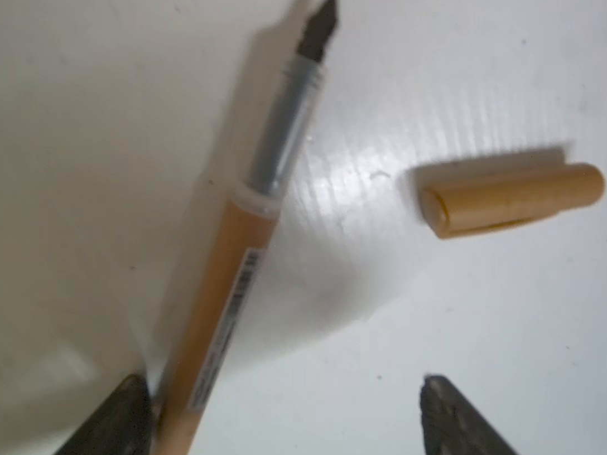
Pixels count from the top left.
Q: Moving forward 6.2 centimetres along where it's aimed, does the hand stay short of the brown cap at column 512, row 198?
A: no
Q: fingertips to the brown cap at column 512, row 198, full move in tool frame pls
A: right: 6.0 centimetres, up: 4.0 centimetres, forward: 2.5 centimetres
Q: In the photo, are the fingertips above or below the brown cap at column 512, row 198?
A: below
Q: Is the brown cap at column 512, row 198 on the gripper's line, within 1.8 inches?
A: no
